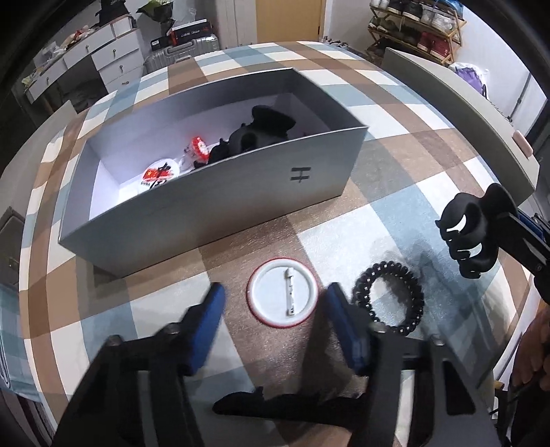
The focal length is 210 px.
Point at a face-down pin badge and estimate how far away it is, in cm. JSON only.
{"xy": [284, 292], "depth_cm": 12.0}
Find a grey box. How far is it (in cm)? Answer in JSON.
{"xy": [220, 192], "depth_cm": 9.8}
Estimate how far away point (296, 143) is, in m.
0.090
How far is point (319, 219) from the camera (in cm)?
14.4
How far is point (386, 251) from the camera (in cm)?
13.3
